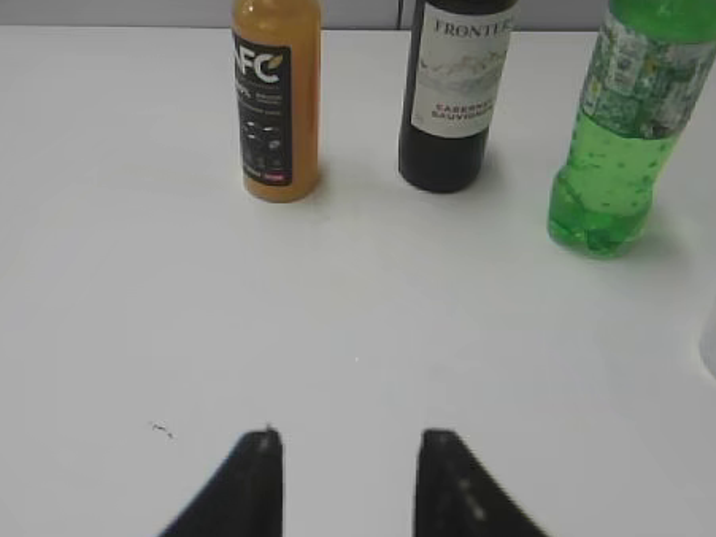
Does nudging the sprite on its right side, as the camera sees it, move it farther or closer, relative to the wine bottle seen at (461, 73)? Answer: Closer
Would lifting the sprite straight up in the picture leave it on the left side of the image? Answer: No
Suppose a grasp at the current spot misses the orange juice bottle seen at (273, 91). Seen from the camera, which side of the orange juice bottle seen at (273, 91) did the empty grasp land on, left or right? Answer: Right
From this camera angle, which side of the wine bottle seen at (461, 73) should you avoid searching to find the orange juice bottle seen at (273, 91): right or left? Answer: Right
